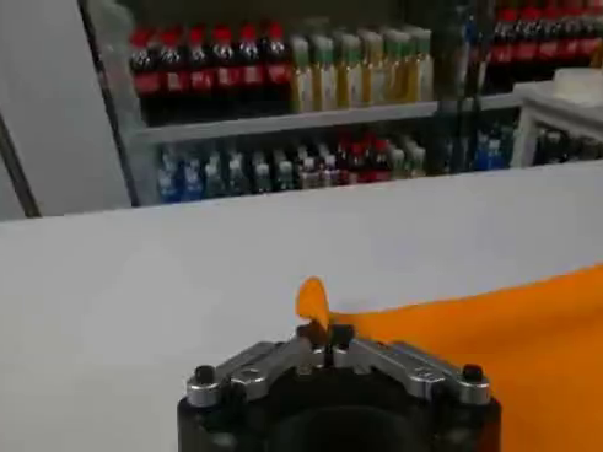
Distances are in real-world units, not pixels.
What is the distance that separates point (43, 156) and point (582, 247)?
6.194 ft

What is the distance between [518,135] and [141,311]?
3.807ft

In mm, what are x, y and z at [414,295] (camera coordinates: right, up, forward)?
(91, -56, 326)

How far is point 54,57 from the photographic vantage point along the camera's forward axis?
142.9 centimetres

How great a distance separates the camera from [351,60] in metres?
1.169

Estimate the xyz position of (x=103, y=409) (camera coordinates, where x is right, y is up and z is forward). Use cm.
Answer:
(-12.2, -11.3, 24.6)

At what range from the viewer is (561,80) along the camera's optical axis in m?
0.990

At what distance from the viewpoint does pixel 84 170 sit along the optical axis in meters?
1.619

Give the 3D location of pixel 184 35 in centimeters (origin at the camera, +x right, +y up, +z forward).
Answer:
(-31.8, 51.9, 110.5)

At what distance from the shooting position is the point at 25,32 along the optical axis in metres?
1.458

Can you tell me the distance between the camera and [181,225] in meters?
0.462

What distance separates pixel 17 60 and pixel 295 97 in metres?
1.123

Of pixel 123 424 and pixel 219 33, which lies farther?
pixel 219 33

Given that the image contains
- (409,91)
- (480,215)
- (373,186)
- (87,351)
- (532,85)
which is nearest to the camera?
(87,351)

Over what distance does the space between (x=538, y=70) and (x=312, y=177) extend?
0.790 m

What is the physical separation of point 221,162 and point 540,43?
1050 mm

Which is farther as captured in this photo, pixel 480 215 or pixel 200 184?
pixel 200 184

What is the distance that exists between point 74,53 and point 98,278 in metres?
1.325

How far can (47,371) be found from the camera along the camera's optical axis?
0.906 feet

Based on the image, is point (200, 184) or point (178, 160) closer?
point (200, 184)

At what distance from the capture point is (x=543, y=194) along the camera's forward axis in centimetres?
47.6

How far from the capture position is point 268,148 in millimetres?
1410

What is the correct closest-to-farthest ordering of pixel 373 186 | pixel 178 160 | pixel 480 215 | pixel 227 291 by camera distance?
pixel 227 291
pixel 480 215
pixel 373 186
pixel 178 160
